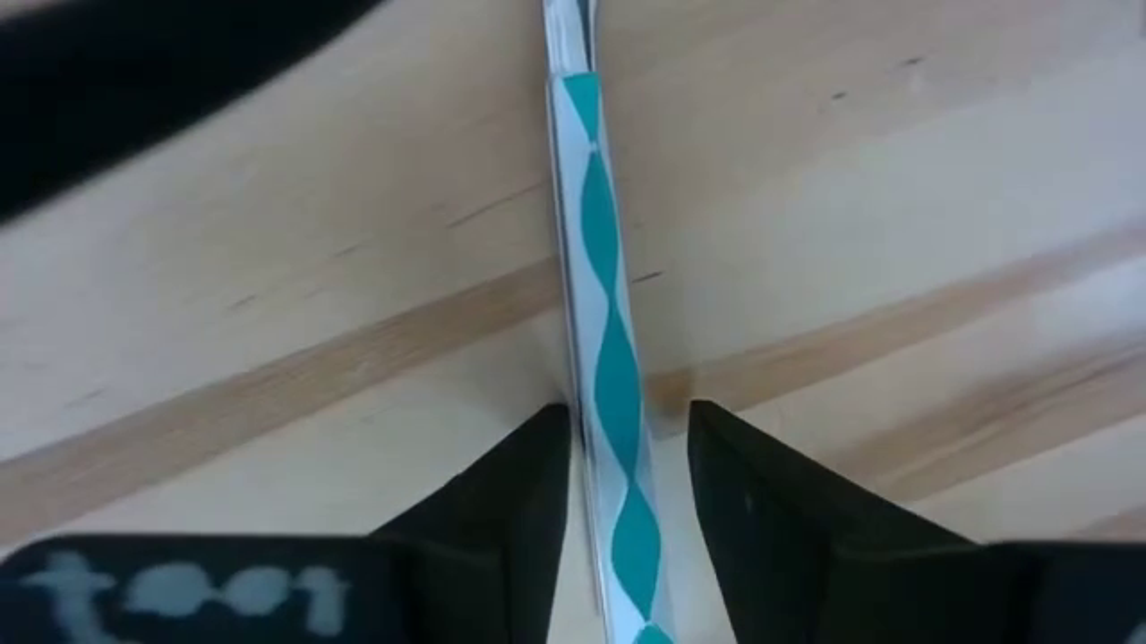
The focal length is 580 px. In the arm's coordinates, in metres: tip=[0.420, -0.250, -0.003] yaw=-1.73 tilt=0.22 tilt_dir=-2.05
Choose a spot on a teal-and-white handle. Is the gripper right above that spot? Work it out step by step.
Teal-and-white handle: pixel (611, 399)
Spot straight below the gripper: (630, 429)
Offset right in the image: about -0.007 m
Offset up in the image: about 0.012 m
Image right, in the arm's axes = (cos(yaw), sin(yaw)) = (cos(-1.73), sin(-1.73)) = (-0.159, -0.987)
Image up, in the arm's axes = (-sin(yaw), cos(yaw)) = (0.987, -0.159)
Move = offset right * image right + offset up * image up = -0.007 * (-0.159, -0.987) + 0.012 * (0.987, -0.159) = (0.013, 0.005) m
Goal = tip + move = (0.420, -0.250) + (0.013, 0.005) = (0.433, -0.245) m
Length of the move = sqrt(0.013^2 + 0.005^2) = 0.014 m
Lined up (within 0.02 m)? 0.014 < 0.02, so yes
